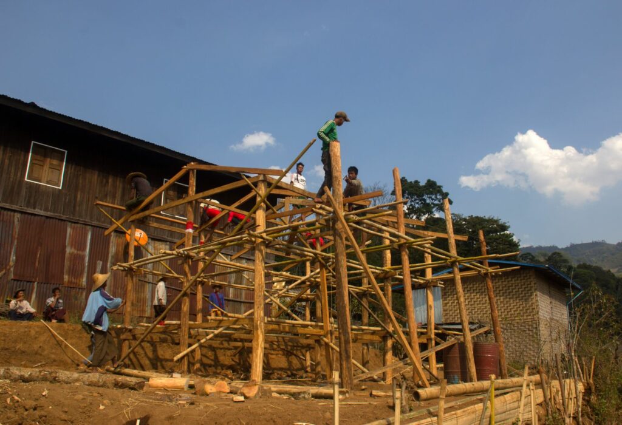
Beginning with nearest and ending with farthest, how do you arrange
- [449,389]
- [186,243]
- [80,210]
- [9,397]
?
1. [9,397]
2. [449,389]
3. [186,243]
4. [80,210]

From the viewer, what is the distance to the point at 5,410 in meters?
6.15

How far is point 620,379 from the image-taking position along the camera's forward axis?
1334cm

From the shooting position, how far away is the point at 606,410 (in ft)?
39.7

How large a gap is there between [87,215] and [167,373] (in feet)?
23.2

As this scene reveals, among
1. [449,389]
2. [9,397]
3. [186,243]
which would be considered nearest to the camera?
[9,397]

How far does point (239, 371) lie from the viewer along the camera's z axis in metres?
12.1

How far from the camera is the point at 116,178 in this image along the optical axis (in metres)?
16.4

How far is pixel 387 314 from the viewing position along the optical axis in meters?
8.55

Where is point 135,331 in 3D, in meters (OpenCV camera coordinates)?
(-3.59, 2.44, 10.83)

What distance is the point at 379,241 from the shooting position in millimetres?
36281

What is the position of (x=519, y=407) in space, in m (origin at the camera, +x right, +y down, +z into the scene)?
(3.62, 3.38, 9.19)

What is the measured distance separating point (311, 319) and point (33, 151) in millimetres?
10827

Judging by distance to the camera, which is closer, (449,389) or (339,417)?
(339,417)

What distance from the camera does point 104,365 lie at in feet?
32.7

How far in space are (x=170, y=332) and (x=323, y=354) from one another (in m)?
3.76

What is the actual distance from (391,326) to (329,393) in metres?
4.66

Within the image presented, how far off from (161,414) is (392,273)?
592 centimetres

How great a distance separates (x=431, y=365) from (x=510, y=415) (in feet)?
6.63

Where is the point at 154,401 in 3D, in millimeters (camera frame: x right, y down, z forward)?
(-2035, 2454, 6895)

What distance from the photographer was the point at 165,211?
17.3 metres

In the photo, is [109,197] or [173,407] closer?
[173,407]

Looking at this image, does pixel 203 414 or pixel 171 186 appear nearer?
pixel 203 414
